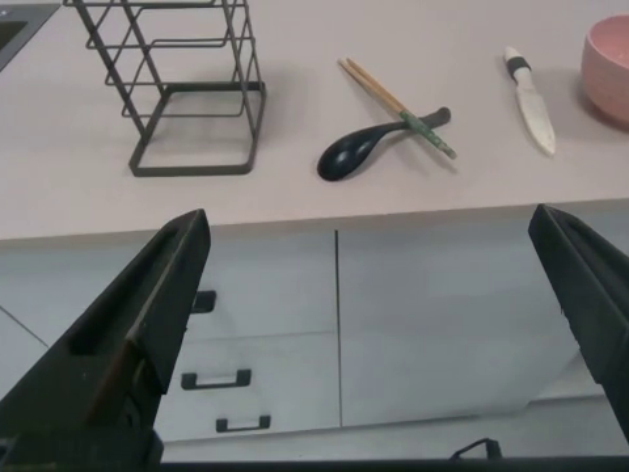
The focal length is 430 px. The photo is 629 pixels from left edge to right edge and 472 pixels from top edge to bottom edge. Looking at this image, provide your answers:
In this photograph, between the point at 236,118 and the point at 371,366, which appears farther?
the point at 371,366

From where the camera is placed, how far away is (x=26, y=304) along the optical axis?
1.611 feet

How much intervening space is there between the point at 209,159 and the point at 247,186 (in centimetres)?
5.7

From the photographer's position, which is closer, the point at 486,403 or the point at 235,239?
the point at 235,239

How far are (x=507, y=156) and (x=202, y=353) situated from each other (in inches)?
18.34

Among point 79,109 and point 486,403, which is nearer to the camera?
point 79,109

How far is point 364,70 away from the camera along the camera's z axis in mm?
548

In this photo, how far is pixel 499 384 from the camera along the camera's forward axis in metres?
0.787

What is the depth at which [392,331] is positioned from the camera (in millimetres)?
582

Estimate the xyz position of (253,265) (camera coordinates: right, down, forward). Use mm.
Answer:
(-62, 31, 442)

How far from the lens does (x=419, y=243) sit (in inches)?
16.85

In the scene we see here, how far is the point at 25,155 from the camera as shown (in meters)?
0.445

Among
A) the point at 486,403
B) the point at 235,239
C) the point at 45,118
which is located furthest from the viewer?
the point at 486,403

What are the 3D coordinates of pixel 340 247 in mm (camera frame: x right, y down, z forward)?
(26, 12, 425)

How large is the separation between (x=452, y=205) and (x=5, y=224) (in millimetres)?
389

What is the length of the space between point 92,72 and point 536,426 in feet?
3.696

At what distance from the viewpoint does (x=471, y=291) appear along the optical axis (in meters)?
0.510

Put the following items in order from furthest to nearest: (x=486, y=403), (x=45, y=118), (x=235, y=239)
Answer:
1. (x=486, y=403)
2. (x=45, y=118)
3. (x=235, y=239)

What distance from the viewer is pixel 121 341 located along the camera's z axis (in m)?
0.082

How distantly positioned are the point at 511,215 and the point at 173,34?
1.758ft

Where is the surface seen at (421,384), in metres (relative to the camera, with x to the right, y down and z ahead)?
(0.192, 0.268, 0.752)

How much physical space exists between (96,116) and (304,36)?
0.308 metres

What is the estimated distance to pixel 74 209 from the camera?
389 mm
